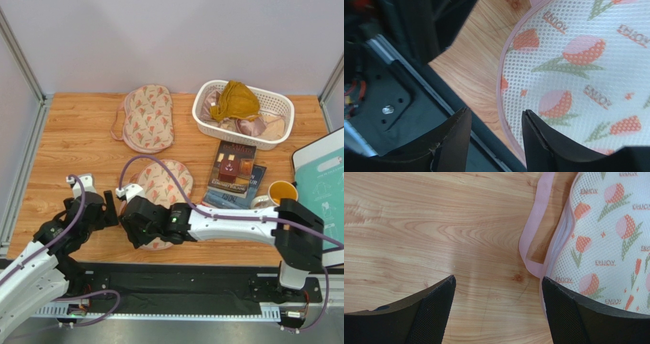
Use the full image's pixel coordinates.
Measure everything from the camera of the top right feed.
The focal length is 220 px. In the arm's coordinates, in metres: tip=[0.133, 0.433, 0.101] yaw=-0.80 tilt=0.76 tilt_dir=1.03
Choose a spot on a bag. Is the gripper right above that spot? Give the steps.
Bag: pixel (611, 59)
Spot straight below the gripper: (505, 102)
Error right in the picture ≈ 0.077 m
Error up in the picture ≈ 0.036 m
Picture right, in the arm's axes = (cos(yaw), sin(yaw)) = (cos(-0.80), sin(-0.80)) = (0.697, -0.717)
Picture up, in the arm's axes = (-sin(yaw), cos(yaw)) = (0.717, 0.697)
Move = error right · picture right + error up · picture up = 0.077 · (0.697, -0.717) + 0.036 · (0.717, 0.697) = (0.079, -0.030) m
Target = tip + move = (0.133, 0.433) + (0.079, -0.030) = (0.212, 0.403) m
Distance to move = √(0.079² + (-0.030)²) = 0.085 m
Lined up (within 0.02 m)? 0.085 ≥ 0.02, so no
